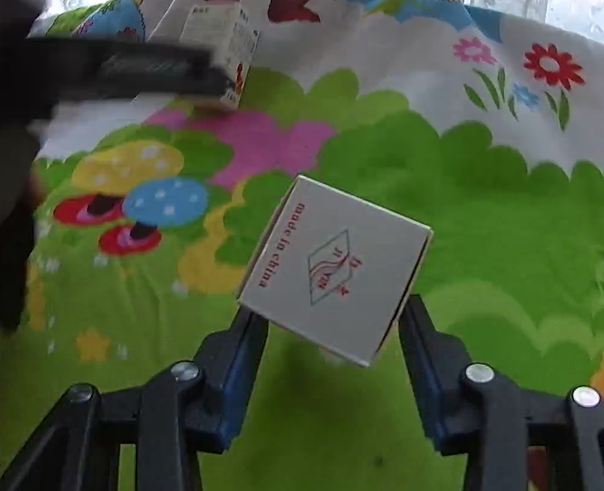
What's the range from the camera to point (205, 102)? That's 9.3in.
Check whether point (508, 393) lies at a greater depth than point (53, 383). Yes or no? No.
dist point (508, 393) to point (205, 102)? The distance is about 9.5in.
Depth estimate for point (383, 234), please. Close to 3.5in.
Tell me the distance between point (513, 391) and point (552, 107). About 7.8in.
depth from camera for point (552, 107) It's roughly 7.1in from the lens.
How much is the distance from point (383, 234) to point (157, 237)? Approximately 5.2in.
